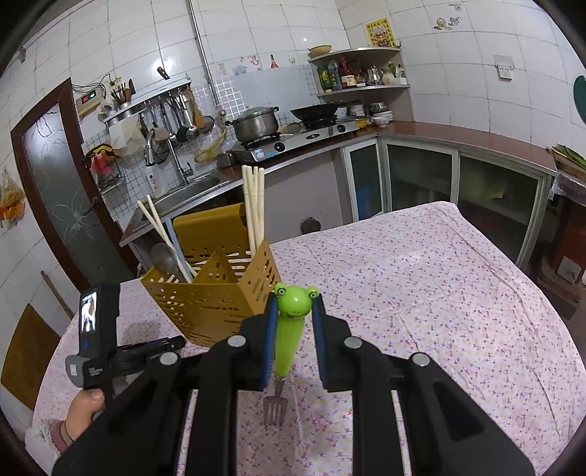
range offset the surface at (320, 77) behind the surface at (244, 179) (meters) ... 1.2
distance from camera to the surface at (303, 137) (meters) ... 1.1
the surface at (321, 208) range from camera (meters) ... 1.3
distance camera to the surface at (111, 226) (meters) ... 1.2
